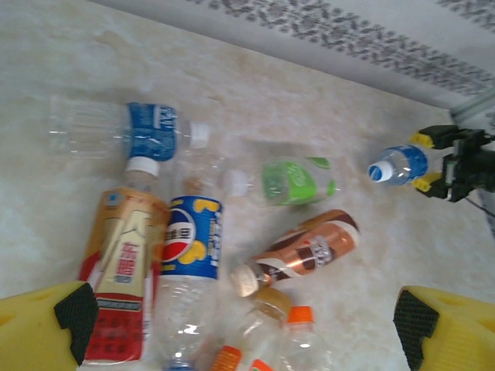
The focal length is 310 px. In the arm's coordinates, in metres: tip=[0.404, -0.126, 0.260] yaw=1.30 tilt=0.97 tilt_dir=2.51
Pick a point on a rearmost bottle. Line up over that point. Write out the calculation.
Rearmost bottle: pixel (124, 131)
Going straight down, the gripper lands at: (141, 313)
Error right in the picture ≈ -0.038 m
Error up in the picture ≈ 0.164 m
Picture right, in the arm's axes = (cos(yaw), sin(yaw)) = (cos(1.30), sin(1.30)) = (0.267, 0.964)
Picture up, in the arm's axes = (-sin(yaw), cos(yaw)) = (-0.964, 0.267)
Move = error right * picture right + error up * picture up = -0.038 * (0.267, 0.964) + 0.164 * (-0.964, 0.267) = (-0.168, 0.007) m
New position = tip + move = (0.404, -0.126) + (-0.168, 0.007) = (0.236, -0.119) m
Distance to move = sqrt((-0.168)^2 + 0.007^2) = 0.168 m
Lined up before moving (within 0.02 m)? 0.168 >= 0.02, so no
